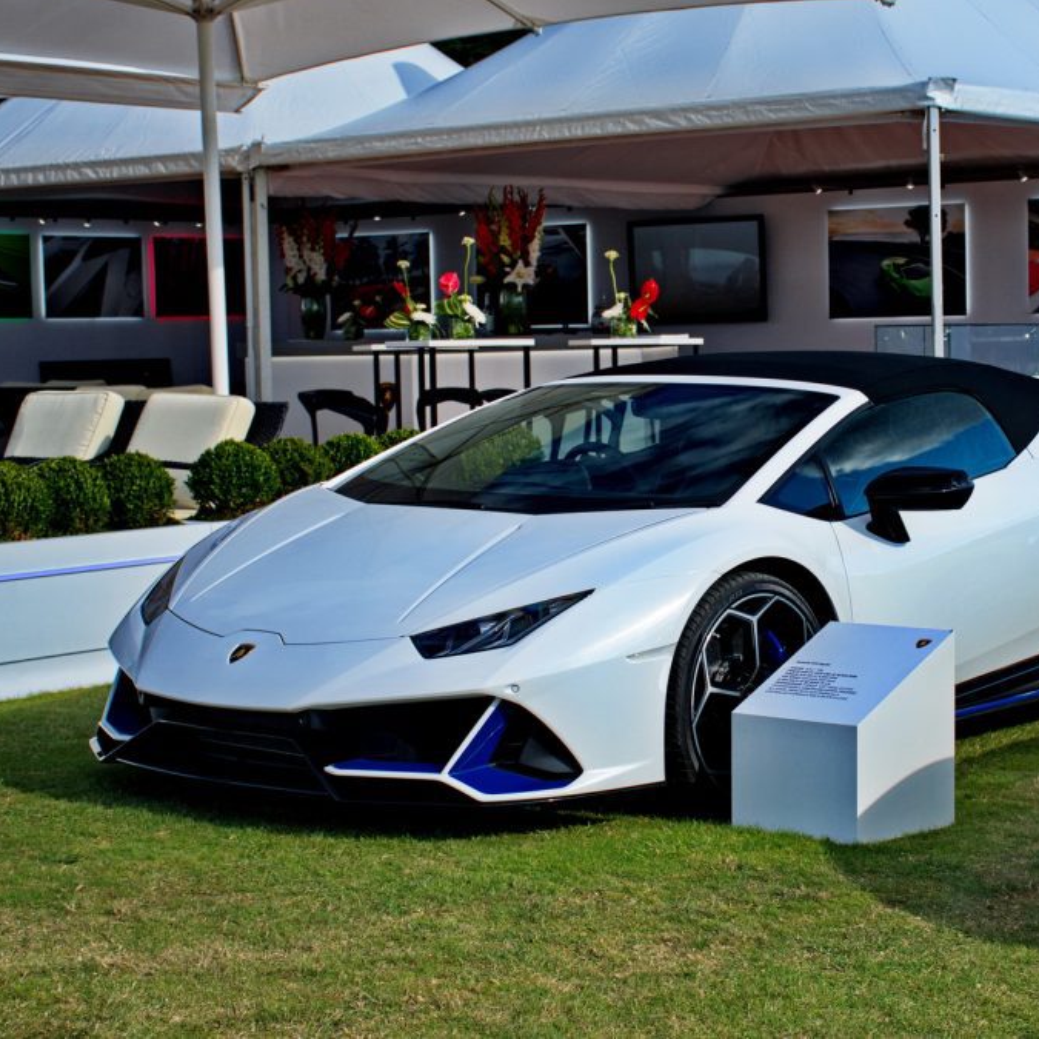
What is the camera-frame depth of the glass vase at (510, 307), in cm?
1478.5
